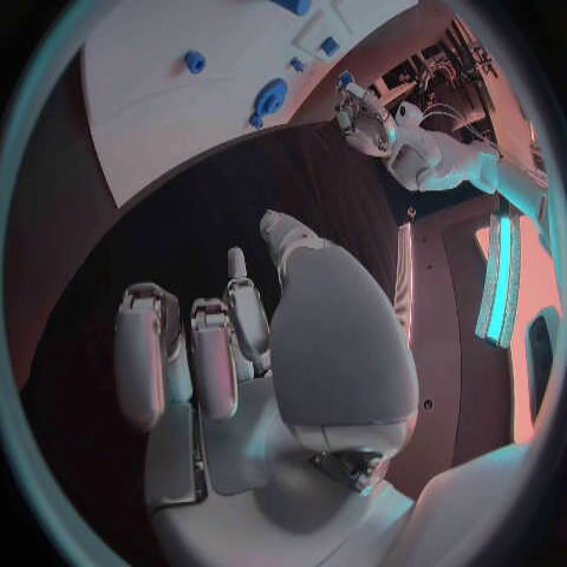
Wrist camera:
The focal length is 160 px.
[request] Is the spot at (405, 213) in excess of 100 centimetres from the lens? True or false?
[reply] True
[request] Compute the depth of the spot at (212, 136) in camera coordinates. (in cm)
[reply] 18.4 centimetres
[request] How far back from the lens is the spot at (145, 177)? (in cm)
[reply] 13.6 centimetres
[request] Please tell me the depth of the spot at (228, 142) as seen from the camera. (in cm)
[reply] 23.2 centimetres
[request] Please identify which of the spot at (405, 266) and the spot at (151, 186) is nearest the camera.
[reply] The spot at (151, 186)
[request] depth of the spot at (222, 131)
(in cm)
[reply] 19.4 centimetres
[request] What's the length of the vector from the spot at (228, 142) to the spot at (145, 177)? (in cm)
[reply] 15.5 centimetres
